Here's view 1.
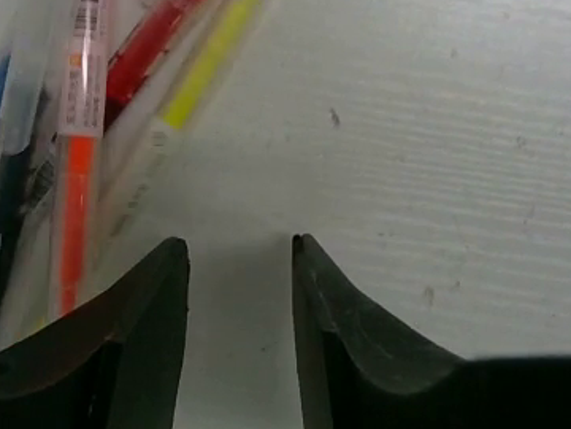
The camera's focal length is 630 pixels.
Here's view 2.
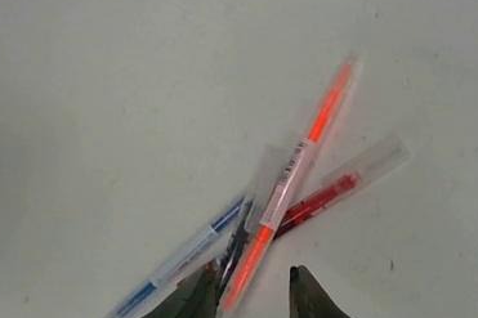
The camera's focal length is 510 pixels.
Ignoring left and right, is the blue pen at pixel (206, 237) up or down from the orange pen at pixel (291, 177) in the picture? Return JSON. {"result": "down"}
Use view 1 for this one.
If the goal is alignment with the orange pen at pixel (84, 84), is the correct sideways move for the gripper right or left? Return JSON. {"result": "left"}
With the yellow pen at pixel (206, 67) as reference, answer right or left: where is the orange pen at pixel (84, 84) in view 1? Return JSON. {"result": "left"}
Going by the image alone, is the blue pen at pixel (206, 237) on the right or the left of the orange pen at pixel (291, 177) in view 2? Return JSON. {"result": "left"}
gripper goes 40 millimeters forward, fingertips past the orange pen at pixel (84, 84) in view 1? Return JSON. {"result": true}
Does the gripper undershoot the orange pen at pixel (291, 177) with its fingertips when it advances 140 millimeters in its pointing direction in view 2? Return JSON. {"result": false}
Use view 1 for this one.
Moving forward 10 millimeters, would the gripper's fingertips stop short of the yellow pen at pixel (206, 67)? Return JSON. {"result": true}
